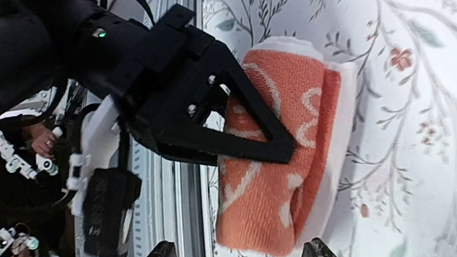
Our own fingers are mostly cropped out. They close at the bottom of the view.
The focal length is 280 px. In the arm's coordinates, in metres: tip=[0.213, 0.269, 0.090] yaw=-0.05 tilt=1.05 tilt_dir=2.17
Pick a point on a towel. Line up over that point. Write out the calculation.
Towel: at (275, 206)
Spot straight below the gripper: (342, 225)
Offset right in the image ≈ -0.018 m
Offset up in the image ≈ 0.016 m
Image right, in the arm's axes = (cos(yaw), sin(yaw)) = (cos(-0.05), sin(-0.05)) = (0.999, -0.050)
Image up, in the arm's axes = (-sin(yaw), cos(yaw)) = (0.050, 0.999)
Move = offset right · image right + offset up · image up = -0.018 · (0.999, -0.050) + 0.016 · (0.050, 0.999) = (-0.017, 0.017) m
Target = tip + move = (0.213, 0.269) + (-0.017, 0.017) = (0.196, 0.286) m
Length of the move = √((-0.017)² + 0.017²) = 0.024 m
Already lined up (within 0.02 m)? 0.024 ≥ 0.02, so no
